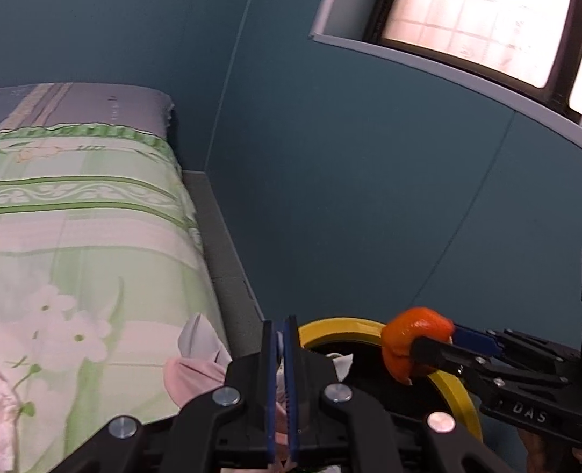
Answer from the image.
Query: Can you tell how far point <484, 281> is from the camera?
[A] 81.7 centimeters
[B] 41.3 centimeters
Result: B
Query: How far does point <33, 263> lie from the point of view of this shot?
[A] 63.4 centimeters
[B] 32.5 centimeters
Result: B
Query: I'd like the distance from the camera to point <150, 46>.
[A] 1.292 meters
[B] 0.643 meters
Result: A
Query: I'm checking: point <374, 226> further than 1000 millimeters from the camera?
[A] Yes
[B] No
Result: B
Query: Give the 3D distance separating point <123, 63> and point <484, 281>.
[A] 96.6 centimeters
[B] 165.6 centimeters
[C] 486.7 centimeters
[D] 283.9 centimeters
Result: B
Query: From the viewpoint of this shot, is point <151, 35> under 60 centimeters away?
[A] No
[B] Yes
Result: A
